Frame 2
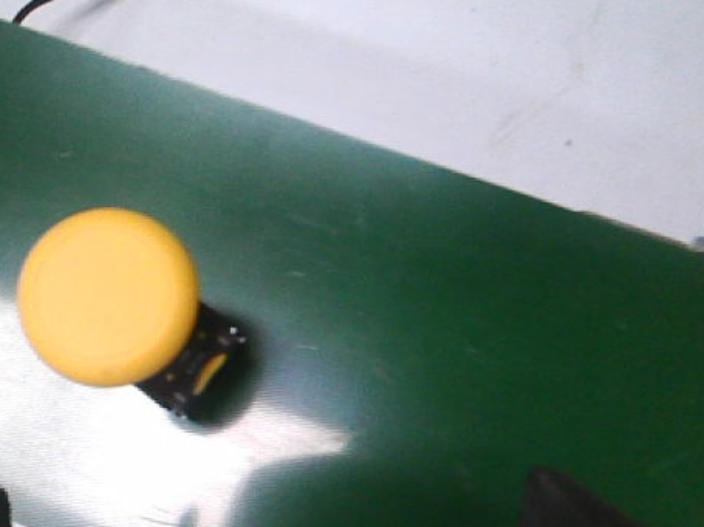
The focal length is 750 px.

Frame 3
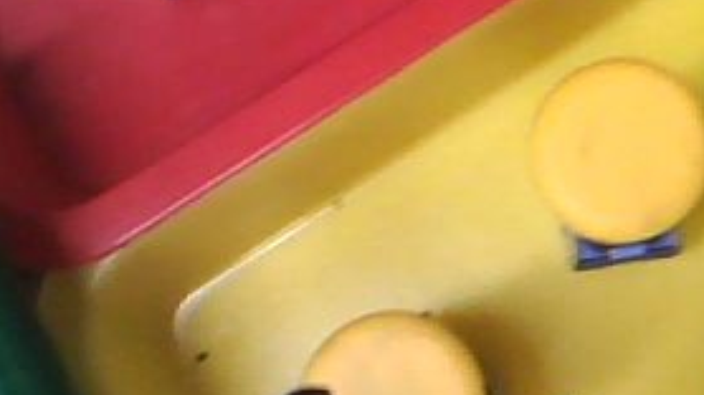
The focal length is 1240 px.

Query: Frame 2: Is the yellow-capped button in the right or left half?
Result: left
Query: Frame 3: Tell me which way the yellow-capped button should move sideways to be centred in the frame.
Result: left
